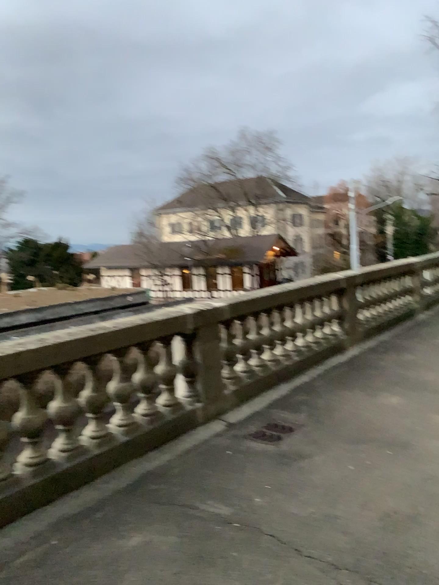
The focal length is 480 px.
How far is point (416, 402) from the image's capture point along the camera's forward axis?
15.1 feet

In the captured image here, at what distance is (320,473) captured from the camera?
3324mm

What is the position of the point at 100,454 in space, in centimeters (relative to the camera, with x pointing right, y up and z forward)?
(-86, -123, 352)

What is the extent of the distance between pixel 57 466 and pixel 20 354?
0.85 m

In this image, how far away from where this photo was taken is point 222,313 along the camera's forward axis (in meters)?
4.57

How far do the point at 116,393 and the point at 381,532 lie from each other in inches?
80.8

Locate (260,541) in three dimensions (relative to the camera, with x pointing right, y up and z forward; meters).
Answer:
(0.23, -1.37, 2.59)

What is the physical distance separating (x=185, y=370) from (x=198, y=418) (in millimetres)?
475

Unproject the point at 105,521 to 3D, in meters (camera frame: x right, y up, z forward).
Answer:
(-0.69, -1.44, 2.96)

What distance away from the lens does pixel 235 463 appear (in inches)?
143

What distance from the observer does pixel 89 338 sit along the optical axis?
341 cm

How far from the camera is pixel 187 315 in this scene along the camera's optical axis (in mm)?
4215

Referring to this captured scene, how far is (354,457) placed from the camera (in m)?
3.53

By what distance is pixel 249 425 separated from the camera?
446cm

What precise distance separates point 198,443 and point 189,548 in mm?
1482

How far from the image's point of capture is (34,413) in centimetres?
316

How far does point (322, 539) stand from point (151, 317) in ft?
6.78
